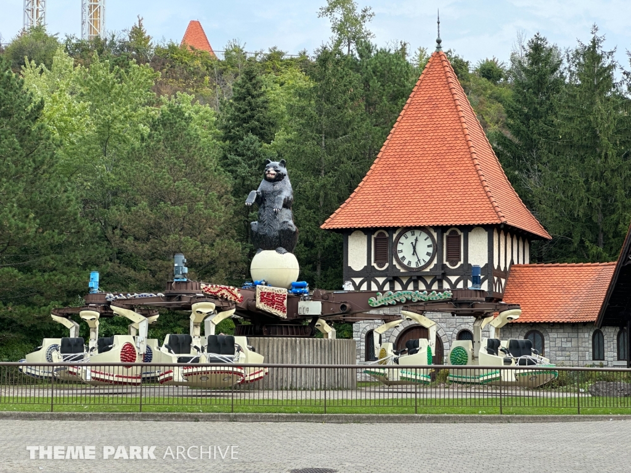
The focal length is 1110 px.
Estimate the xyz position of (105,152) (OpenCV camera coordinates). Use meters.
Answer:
(-9.47, -3.79, 49.91)

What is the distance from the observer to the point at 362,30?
69.9m

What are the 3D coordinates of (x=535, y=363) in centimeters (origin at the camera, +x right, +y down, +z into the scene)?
(576, 332, 2905)

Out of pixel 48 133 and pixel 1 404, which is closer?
pixel 1 404

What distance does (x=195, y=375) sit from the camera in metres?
20.1

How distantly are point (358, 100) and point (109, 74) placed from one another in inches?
491

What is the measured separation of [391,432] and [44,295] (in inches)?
897

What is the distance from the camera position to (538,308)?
3856 centimetres

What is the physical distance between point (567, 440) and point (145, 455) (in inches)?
243

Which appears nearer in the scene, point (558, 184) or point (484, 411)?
point (484, 411)

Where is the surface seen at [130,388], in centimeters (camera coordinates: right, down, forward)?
(-327, 269, 1962)

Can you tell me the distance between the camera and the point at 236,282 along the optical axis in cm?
4684

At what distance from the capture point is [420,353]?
29203 millimetres

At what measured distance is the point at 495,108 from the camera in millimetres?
77188

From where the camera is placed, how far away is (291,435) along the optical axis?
54.0ft

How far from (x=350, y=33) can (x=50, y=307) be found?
125ft

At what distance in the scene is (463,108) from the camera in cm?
4228

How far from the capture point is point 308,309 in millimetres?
28406

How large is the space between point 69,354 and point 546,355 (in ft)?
58.4

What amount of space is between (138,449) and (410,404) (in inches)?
255

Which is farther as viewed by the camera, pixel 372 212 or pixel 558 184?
pixel 558 184

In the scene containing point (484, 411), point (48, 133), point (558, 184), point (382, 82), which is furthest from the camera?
point (382, 82)

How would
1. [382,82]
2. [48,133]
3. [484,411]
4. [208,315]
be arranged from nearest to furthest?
[484,411]
[208,315]
[48,133]
[382,82]
